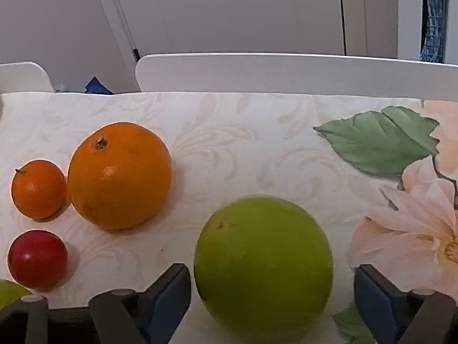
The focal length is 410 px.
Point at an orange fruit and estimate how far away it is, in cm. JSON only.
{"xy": [120, 170], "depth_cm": 19.0}
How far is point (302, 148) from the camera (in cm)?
23.5
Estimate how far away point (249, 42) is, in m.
1.261
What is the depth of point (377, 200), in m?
0.201
